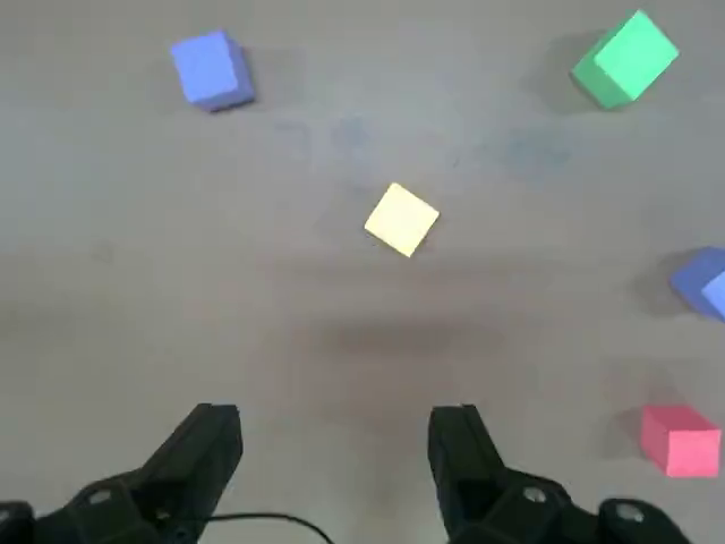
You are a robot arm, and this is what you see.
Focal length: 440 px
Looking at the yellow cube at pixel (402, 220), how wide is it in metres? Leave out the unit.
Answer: 0.064
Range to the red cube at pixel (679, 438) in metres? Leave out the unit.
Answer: 0.517
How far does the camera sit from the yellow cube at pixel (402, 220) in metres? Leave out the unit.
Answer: 0.485
